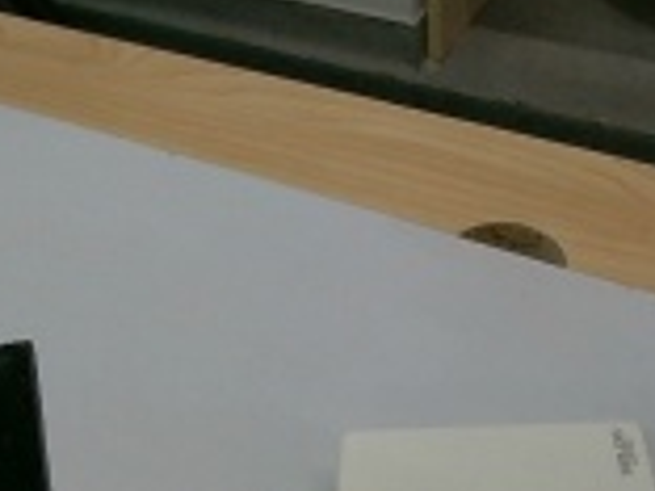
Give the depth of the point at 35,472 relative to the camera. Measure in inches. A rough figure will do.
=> 4 inches
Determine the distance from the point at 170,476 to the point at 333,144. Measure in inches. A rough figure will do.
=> 8 inches
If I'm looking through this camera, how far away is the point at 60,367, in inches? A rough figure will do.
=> 13 inches
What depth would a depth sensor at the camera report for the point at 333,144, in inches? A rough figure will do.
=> 17 inches
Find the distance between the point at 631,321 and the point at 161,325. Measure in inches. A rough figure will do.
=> 7 inches
